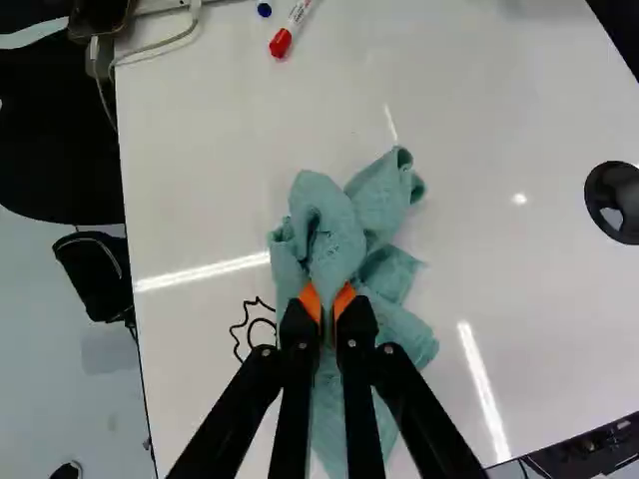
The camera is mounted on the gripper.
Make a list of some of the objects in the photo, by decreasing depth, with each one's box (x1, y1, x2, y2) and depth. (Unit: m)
- white charging cable: [89, 35, 117, 133]; 0.264 m
- red marker: [270, 0, 319, 59]; 0.263 m

